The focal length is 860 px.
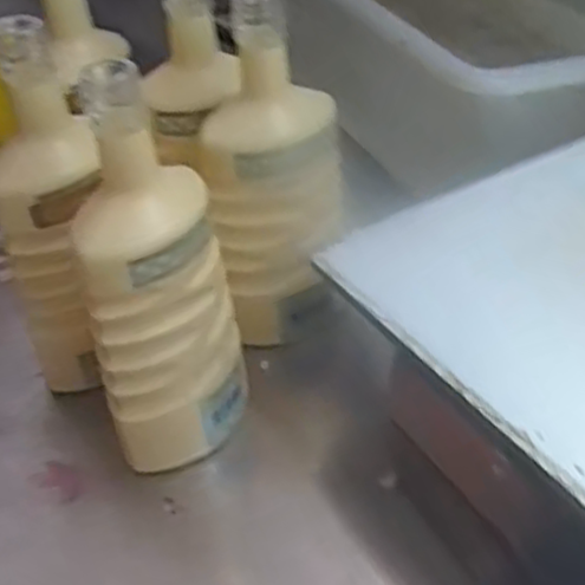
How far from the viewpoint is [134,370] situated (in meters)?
0.51

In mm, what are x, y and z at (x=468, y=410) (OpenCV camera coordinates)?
(89, 60, 438)

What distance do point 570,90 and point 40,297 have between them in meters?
0.39

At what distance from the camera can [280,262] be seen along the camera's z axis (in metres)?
0.60

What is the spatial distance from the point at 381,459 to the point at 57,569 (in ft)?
0.66

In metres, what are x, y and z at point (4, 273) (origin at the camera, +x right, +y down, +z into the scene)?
(-0.235, -0.016, 0.716)

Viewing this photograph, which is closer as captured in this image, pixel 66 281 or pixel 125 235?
pixel 125 235

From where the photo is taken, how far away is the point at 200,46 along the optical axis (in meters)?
0.61

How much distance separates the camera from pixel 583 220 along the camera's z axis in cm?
54.9

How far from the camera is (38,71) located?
492 mm

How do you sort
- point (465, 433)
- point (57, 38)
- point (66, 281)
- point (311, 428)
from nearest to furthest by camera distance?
point (465, 433)
point (66, 281)
point (57, 38)
point (311, 428)

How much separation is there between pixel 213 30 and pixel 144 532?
0.33 m

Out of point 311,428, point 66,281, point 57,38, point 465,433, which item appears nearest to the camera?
point 465,433

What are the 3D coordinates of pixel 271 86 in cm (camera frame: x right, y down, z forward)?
(-1.4, -13.3, 55.4)

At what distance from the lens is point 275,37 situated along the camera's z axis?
525 millimetres

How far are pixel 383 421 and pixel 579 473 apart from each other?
0.459 ft

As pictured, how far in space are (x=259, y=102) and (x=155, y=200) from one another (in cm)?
13.1

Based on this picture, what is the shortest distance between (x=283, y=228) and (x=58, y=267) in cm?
14.9

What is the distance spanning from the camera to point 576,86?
1.983ft

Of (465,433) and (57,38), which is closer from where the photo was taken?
(465,433)

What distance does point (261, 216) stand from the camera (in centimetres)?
57.9

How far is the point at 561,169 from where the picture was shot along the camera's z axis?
0.59m

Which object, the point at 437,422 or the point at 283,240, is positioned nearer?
the point at 437,422
